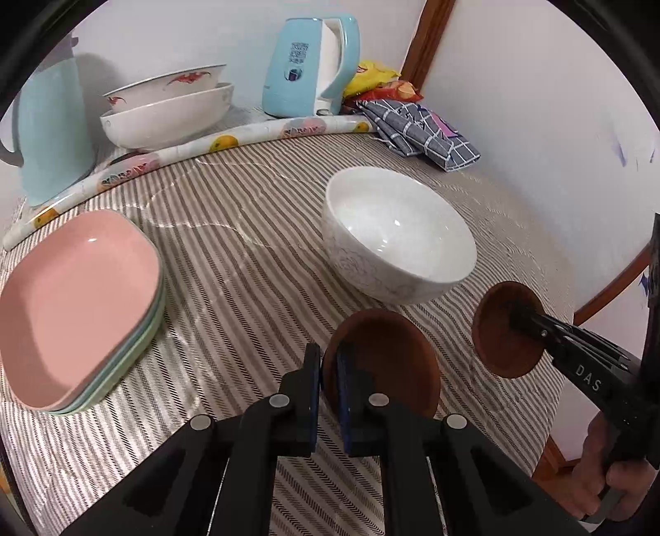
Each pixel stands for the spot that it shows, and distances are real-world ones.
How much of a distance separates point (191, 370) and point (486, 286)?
28.7 cm

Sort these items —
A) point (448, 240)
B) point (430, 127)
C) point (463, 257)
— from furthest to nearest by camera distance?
point (430, 127)
point (448, 240)
point (463, 257)

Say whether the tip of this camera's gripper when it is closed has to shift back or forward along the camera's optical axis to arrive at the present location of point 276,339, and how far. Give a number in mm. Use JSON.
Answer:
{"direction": "forward", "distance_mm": 29}

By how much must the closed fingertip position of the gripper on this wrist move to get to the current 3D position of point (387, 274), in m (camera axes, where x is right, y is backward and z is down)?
(0.035, -0.009, -0.042)

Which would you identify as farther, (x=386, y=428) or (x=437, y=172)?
(x=437, y=172)

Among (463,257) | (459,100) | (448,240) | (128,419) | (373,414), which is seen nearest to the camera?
(373,414)

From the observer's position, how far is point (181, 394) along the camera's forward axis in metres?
0.124

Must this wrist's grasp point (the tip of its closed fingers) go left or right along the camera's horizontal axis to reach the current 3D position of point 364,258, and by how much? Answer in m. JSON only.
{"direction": "right", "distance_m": 0.022}

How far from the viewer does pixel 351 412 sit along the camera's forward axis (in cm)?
7.2

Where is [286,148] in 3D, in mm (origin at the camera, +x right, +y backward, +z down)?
(-55, -307, -190)

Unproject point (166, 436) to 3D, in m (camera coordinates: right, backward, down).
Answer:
(-0.093, -0.106, 0.087)

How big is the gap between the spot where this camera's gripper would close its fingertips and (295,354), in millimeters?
34

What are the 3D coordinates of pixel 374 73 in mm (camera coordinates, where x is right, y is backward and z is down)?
(107, -404, -470)

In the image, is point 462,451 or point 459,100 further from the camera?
point 459,100

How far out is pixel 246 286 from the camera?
177mm

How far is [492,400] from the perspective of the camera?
6.54 inches

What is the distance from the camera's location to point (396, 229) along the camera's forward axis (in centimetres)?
22.0

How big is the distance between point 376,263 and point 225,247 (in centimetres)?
12.2

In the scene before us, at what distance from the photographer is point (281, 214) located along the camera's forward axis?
0.743 feet

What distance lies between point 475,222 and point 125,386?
43.3 cm

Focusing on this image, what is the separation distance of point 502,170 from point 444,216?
0.551 metres

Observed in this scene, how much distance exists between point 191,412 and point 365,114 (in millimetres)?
488

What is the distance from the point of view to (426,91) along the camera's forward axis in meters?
0.563

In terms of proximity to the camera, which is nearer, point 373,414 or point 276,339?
point 373,414

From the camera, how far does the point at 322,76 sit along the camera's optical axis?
0.300 metres

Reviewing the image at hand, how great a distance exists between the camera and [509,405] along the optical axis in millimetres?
166

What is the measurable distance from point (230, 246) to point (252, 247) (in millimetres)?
18
